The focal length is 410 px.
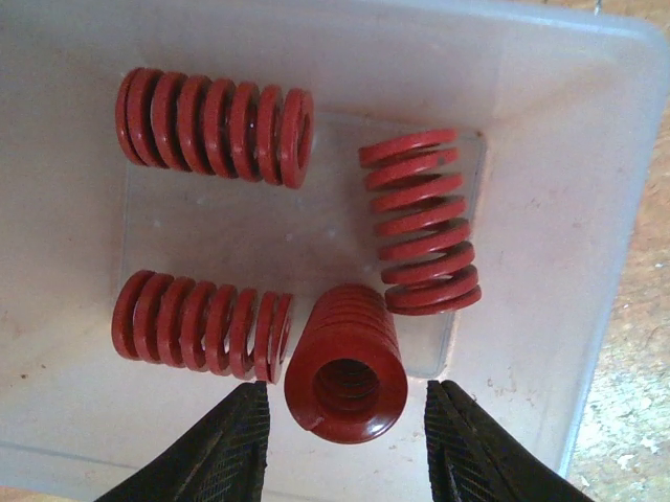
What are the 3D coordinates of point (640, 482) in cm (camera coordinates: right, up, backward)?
(11.3, -8.6, -15.3)

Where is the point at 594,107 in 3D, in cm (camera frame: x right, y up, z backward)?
(8.4, 5.0, -13.4)

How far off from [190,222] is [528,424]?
146 mm

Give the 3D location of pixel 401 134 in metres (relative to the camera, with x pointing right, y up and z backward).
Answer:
(0.020, 0.041, -0.139)

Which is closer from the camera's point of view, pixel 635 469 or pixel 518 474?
pixel 518 474

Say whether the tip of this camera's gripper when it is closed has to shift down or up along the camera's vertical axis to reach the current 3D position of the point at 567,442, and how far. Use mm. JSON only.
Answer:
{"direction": "down", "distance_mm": 37}

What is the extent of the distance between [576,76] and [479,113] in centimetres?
3.3

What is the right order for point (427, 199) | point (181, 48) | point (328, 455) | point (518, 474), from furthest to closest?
point (328, 455), point (181, 48), point (427, 199), point (518, 474)

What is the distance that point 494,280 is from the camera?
0.476ft

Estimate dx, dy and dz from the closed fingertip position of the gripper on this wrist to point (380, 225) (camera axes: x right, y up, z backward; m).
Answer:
(0.010, 0.042, -0.022)

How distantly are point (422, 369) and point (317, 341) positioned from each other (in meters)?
0.070

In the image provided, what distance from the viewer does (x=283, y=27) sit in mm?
131

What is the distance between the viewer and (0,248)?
0.153m

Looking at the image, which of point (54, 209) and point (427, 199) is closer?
point (427, 199)

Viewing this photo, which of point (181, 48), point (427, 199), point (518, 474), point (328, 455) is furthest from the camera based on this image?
point (328, 455)

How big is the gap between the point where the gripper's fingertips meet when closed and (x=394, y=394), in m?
0.012

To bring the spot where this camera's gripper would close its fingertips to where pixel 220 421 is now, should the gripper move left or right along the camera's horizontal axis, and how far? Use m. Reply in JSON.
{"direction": "left", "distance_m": 0.022}

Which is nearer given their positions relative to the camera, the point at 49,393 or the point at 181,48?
the point at 181,48

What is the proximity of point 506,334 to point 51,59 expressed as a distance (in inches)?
7.44

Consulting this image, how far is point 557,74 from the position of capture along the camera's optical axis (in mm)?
133

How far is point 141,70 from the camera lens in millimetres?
113

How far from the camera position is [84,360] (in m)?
0.159

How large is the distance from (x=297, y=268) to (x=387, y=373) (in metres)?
0.063

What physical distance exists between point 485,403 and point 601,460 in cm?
5.0

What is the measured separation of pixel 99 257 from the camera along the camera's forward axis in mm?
150

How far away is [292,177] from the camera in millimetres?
118

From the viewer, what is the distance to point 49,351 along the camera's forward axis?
159mm
